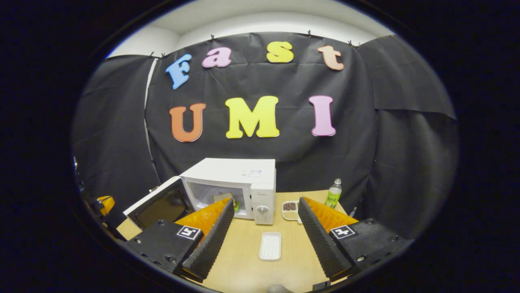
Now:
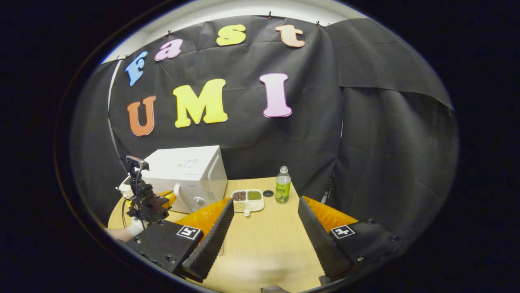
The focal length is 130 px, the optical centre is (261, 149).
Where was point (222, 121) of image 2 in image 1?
[274, 137]
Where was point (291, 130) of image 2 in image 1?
[334, 148]
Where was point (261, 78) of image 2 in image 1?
[310, 99]
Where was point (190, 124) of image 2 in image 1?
[242, 136]
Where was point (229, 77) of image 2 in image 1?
[281, 95]
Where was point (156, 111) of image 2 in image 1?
[206, 119]
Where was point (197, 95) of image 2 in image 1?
[251, 109]
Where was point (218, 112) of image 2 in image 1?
[271, 127]
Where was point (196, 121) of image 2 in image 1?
[249, 134]
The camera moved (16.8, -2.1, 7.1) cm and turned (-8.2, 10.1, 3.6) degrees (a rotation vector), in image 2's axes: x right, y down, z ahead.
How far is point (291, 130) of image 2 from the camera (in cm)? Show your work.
In image 1: (334, 148)
Lens distortion: too large to triangulate
Depth by eye ≈ 77.6 cm
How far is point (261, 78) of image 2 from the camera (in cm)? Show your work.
In image 1: (310, 99)
Lens distortion: too large to triangulate
Depth by eye ≈ 64.9 cm
